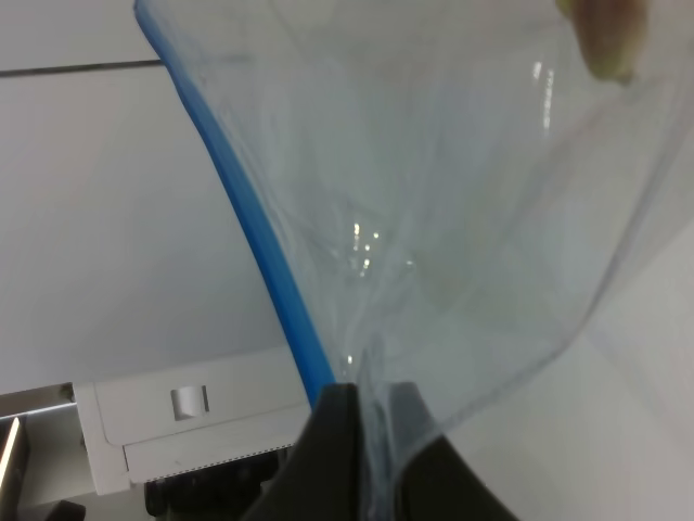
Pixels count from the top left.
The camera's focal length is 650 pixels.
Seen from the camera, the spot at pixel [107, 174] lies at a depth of 0.651 meters.
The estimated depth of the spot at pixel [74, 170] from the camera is 0.640 meters.
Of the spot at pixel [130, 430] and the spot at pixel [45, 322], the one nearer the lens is the spot at pixel [45, 322].
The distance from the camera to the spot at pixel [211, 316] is 0.743 meters.
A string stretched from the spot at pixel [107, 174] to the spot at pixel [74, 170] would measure 0.030 meters.
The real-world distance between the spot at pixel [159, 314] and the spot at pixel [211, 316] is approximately 0.057 meters.
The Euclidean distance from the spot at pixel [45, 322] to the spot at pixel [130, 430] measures 0.285 meters.
